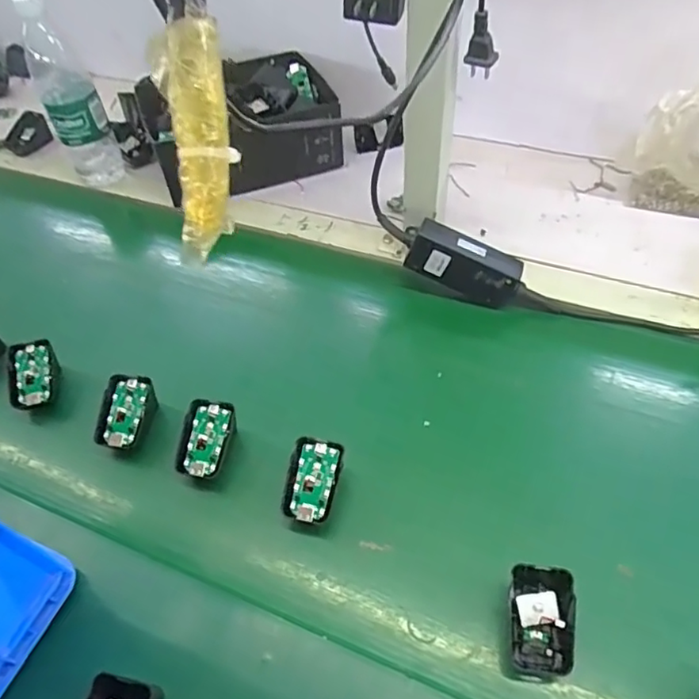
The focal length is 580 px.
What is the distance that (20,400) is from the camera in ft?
1.840

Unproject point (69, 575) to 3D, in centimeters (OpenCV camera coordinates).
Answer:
(-21.8, 17.6, 43.8)

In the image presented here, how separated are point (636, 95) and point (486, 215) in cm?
22.5

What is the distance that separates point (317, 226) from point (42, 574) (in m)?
0.491

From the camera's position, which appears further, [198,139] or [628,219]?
[628,219]

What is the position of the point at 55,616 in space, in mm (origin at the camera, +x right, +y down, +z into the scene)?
(-225, 204, 429)

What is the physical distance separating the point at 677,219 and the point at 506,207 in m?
0.197

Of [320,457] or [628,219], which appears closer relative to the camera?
[320,457]

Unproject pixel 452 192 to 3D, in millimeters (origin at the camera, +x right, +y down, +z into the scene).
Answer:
(131, -199, 753)

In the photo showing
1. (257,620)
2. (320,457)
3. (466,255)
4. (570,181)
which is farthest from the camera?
(570,181)

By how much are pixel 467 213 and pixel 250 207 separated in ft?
0.905

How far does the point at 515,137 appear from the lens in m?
0.757

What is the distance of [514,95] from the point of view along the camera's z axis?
2.422ft

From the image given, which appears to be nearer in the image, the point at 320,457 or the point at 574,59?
the point at 320,457

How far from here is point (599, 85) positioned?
28.41 inches

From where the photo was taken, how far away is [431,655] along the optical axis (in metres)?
0.410

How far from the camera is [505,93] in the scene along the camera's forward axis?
28.97 inches

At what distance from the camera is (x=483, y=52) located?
0.501m

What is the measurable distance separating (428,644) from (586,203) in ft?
1.855

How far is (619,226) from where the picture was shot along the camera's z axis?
0.704 m

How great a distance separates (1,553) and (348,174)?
61.2 cm

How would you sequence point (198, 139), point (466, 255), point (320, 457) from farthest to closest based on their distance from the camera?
point (466, 255) > point (320, 457) > point (198, 139)

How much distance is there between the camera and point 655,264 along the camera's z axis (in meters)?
0.652
